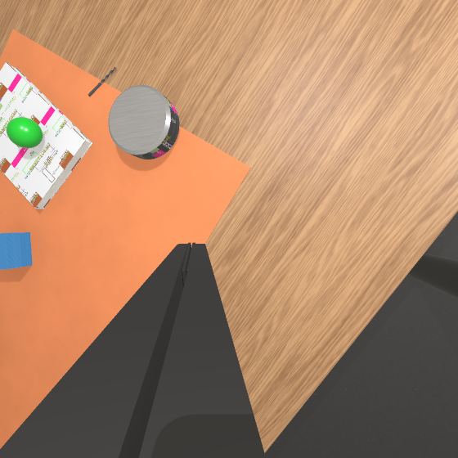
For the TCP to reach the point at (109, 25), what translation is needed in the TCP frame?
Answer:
Left: 14.2 centimeters, up: 15.6 centimeters, forward: 35.5 centimeters.
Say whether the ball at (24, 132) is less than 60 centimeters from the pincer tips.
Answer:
Yes.
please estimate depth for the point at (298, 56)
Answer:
33.8 centimeters.
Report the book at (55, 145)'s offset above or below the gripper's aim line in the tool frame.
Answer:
Up: 0.5 centimeters.
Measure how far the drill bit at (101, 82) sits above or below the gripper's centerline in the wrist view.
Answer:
Up: 8.5 centimeters.
